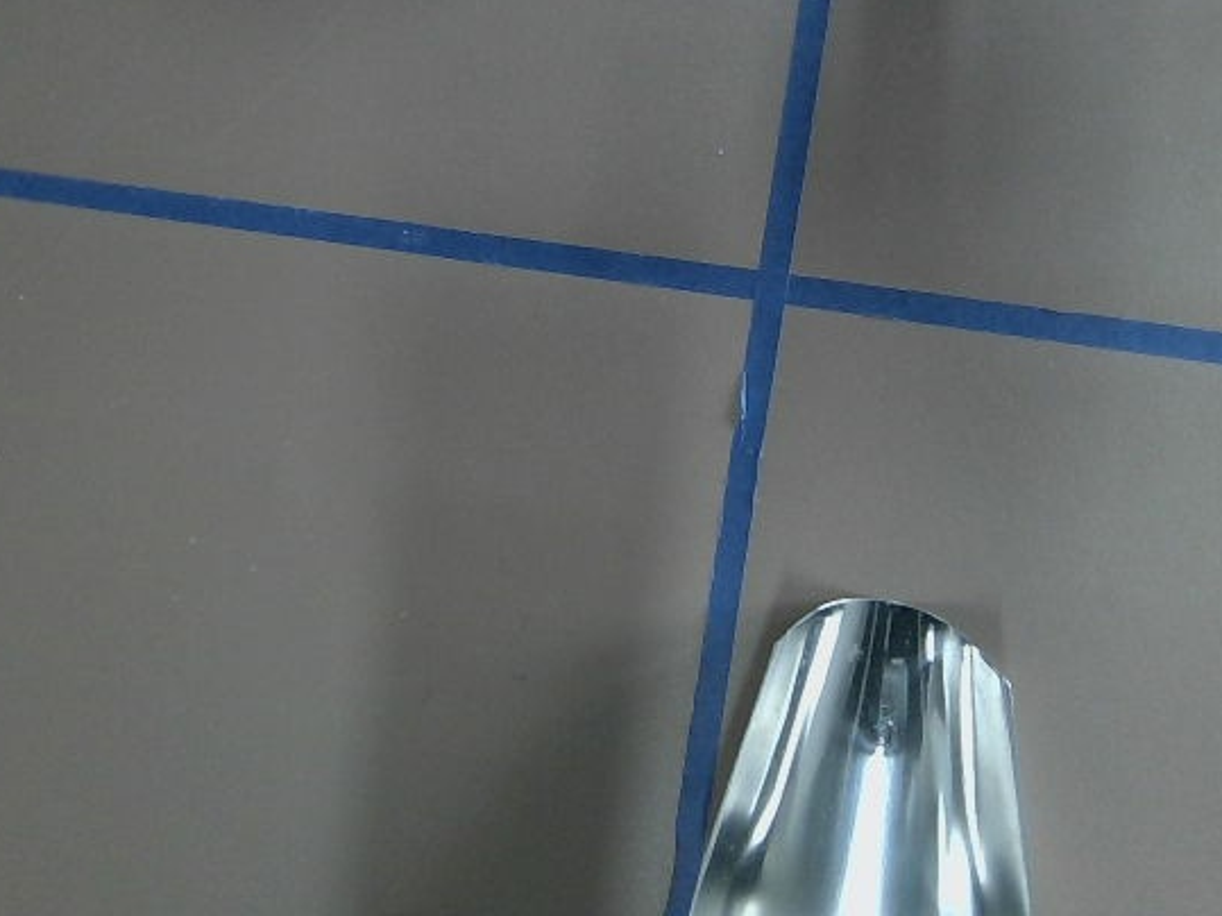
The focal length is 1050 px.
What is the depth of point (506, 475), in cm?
34.7
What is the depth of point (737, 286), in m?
0.34
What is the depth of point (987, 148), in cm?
33.4
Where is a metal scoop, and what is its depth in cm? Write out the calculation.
Position in the image: (871, 790)
Endpoints: (737, 757), (1012, 757)
Size in the image = 1012 − 737 = 275 px
True size ≈ 8.3 cm
Depth = focal length × true size / size in the image = 1050 × 8.3 / 275 = 31.7 cm
